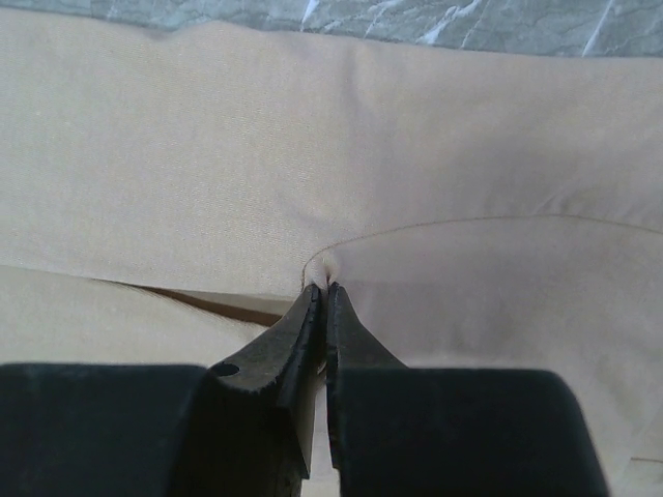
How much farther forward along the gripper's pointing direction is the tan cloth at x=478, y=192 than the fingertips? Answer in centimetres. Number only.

4.7

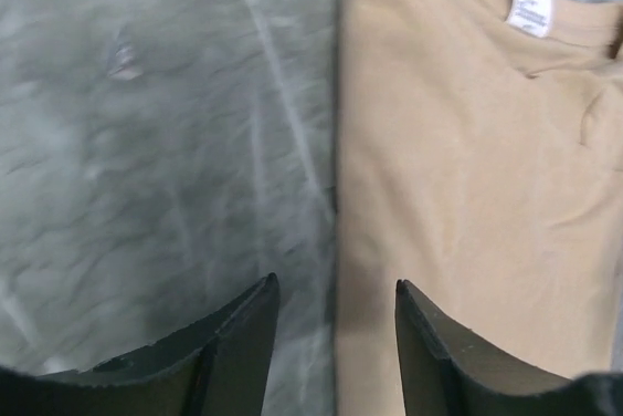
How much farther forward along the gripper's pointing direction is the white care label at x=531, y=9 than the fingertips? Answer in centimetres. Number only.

14.4

